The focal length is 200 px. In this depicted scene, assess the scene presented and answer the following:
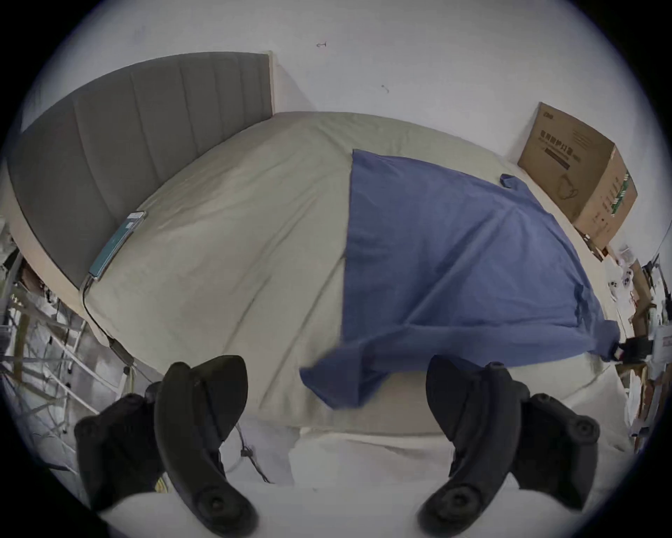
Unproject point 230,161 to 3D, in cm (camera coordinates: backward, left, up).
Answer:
(-38.9, 25.4, 26.1)

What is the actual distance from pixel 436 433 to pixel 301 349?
0.461 ft

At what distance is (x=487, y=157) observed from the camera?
639 millimetres

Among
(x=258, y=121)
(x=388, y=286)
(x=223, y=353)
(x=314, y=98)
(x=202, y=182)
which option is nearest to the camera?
(x=223, y=353)

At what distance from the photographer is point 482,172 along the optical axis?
1.542ft

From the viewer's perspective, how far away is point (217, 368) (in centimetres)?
6.7

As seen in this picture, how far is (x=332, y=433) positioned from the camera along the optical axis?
12.0 cm

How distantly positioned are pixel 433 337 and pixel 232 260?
0.707 feet

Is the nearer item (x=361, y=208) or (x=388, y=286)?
(x=388, y=286)

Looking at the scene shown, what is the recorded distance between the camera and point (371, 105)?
79.1 cm

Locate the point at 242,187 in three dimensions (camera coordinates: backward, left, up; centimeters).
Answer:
(-30.8, 16.6, 14.6)

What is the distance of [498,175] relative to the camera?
0.50m

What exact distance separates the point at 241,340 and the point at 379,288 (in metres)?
0.14

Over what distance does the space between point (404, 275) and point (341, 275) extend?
0.226 feet

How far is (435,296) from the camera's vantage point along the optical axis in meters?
0.19

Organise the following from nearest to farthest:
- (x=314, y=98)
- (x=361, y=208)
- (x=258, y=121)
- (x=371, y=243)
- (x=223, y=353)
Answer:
(x=223, y=353) → (x=371, y=243) → (x=361, y=208) → (x=258, y=121) → (x=314, y=98)

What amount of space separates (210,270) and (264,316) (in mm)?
92

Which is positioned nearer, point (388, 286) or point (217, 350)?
point (217, 350)

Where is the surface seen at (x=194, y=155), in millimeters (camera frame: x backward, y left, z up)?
(-425, 420, 339)

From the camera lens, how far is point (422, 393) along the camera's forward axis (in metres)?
0.14

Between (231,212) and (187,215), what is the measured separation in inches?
3.48

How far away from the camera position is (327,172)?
347 millimetres

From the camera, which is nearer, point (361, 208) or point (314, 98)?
point (361, 208)
